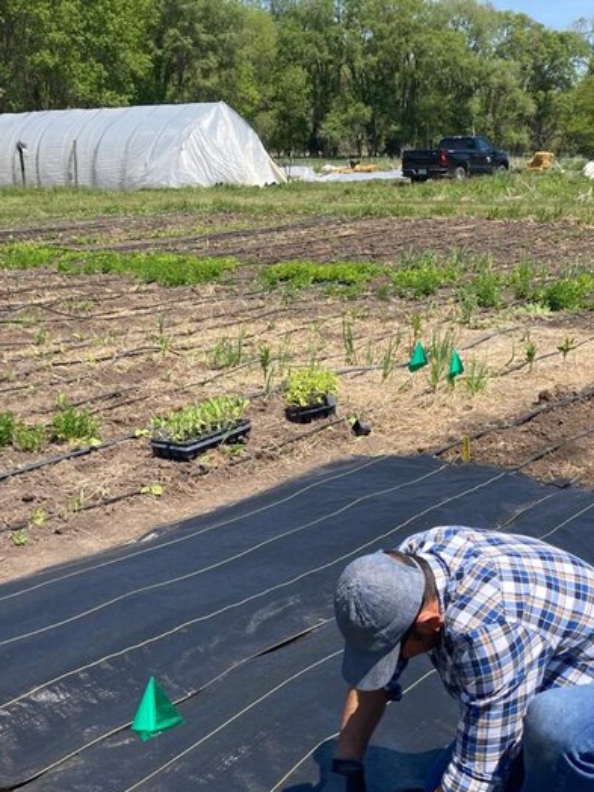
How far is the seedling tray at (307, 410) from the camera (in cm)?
721.5
